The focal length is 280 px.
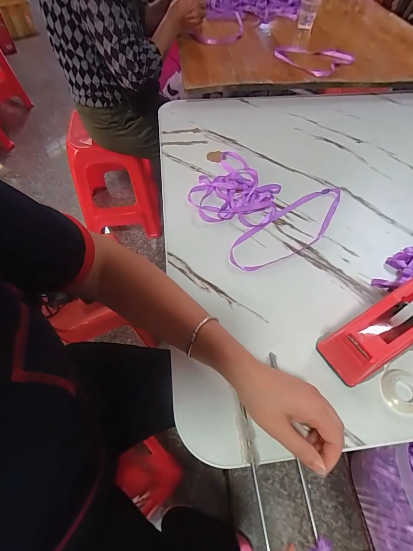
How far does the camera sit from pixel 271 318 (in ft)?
1.301

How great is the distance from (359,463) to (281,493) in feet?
1.445

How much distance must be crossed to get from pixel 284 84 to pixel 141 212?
2.668ft

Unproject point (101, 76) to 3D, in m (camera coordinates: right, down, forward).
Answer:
(-0.317, -0.601, 0.850)

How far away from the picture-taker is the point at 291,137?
2.231ft

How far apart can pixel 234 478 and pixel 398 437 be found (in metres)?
0.763

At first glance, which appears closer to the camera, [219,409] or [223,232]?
[219,409]

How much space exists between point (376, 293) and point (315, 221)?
161 millimetres

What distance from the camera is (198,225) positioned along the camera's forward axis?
497mm

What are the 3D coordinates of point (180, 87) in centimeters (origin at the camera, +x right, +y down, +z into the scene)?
(-14.1, -103.7, 155.6)

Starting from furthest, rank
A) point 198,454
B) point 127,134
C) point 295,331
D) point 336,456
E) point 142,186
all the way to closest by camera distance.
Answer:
point 142,186, point 127,134, point 295,331, point 198,454, point 336,456

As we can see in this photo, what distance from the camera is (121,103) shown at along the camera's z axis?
90.4 cm

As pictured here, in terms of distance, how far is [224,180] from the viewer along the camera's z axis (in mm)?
548

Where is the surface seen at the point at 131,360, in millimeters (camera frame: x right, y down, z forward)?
(-137, 155, 517)

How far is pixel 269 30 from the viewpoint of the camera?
3.398ft

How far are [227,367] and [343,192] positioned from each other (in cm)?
43.8

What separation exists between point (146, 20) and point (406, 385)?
1339 millimetres

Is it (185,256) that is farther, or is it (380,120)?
(380,120)

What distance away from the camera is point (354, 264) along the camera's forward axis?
45.3 centimetres

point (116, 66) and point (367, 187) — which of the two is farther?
point (116, 66)

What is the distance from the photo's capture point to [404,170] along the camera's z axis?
1.936 ft

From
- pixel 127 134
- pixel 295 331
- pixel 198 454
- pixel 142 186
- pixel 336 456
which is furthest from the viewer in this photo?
pixel 142 186

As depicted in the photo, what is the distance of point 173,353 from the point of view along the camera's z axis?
1.177 feet
